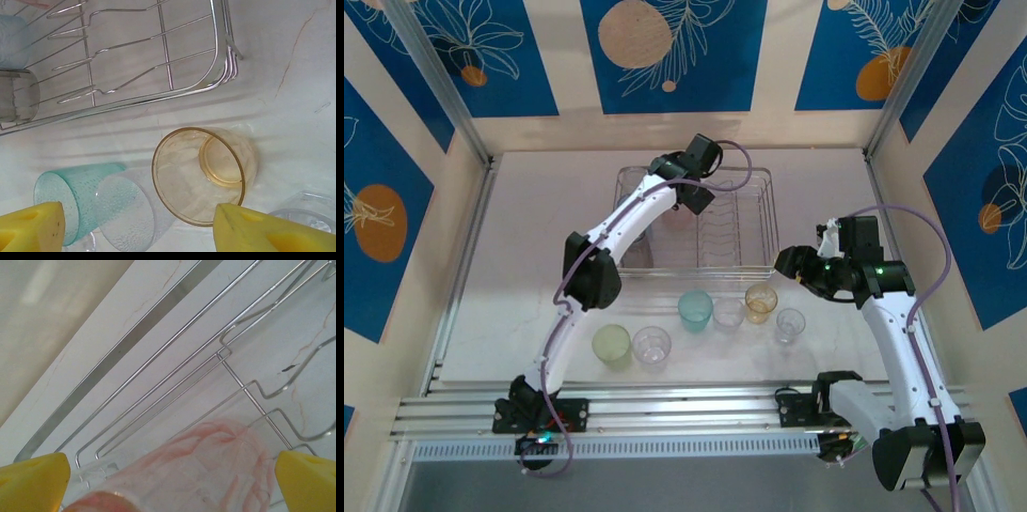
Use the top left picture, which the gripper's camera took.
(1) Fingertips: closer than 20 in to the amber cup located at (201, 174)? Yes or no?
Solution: Yes.
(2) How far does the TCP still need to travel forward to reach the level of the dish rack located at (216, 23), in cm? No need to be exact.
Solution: Around 8 cm forward.
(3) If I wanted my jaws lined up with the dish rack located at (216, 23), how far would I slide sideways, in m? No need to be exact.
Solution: 0.04 m to the right or so.
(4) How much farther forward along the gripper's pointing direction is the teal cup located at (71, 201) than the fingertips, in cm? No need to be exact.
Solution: Estimated 12 cm.
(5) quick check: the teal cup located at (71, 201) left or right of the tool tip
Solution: Left, I think.
